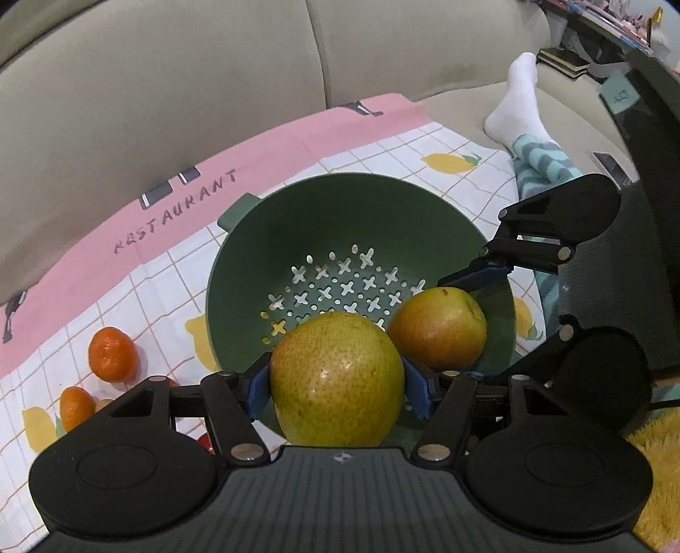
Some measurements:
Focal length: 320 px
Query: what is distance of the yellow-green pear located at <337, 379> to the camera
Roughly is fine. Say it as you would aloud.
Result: eleven centimetres
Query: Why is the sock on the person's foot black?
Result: The sock isn't black; it is white.
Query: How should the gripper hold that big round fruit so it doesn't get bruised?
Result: Gently, with light even pressure
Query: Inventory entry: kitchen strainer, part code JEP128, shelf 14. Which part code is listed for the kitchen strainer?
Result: JEP128
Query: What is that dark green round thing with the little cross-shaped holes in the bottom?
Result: It is a colander.
